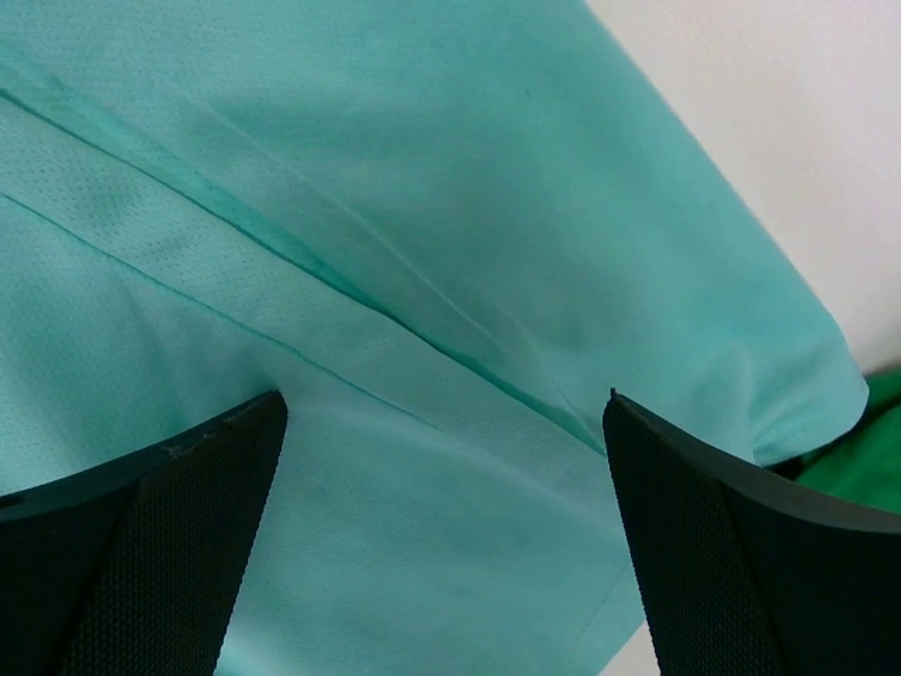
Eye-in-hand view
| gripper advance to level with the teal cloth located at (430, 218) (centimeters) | 4 |
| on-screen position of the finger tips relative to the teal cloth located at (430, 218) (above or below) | below |
